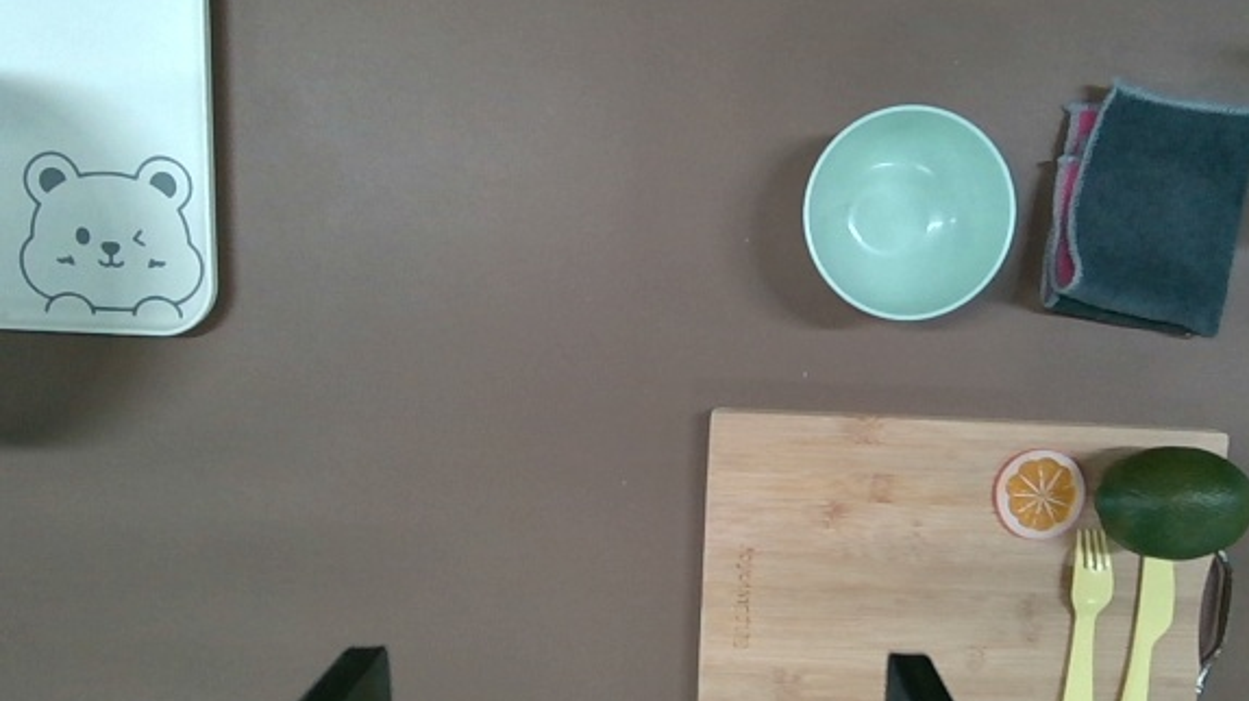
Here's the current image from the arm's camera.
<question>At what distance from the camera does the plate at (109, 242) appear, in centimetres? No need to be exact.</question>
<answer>Roughly 53 centimetres.</answer>
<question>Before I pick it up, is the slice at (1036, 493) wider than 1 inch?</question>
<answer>Yes.</answer>
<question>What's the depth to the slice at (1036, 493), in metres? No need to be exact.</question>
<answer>Roughly 0.53 metres.</answer>
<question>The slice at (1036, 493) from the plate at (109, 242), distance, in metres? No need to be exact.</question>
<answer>Roughly 0.61 metres.</answer>
